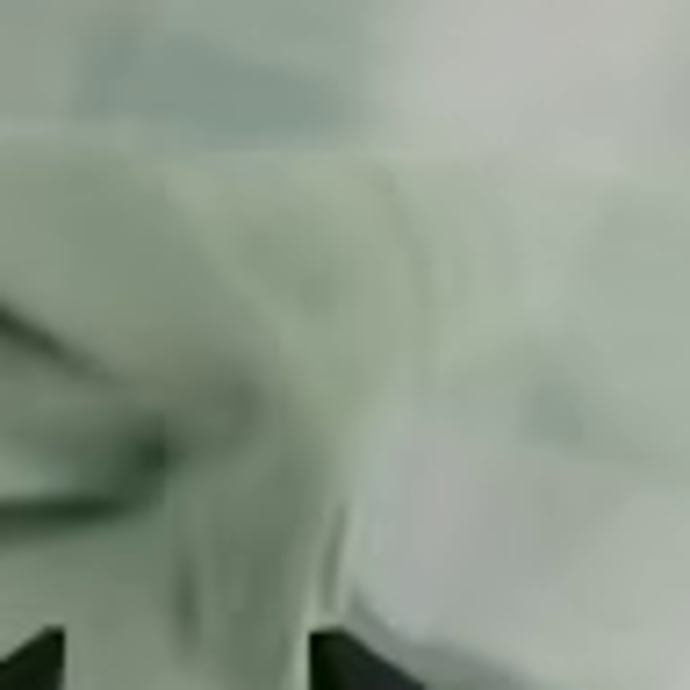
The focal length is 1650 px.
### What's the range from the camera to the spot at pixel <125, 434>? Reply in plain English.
I'd say 0.251 m.

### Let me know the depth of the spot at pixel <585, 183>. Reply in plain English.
It's about 0.254 m away.

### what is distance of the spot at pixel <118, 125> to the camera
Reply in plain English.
0.243 m.

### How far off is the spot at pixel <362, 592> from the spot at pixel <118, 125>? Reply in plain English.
Straight line: 0.083 m.

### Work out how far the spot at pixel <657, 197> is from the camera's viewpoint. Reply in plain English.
About 0.256 m.

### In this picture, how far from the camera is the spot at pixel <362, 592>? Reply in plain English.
About 0.264 m from the camera.

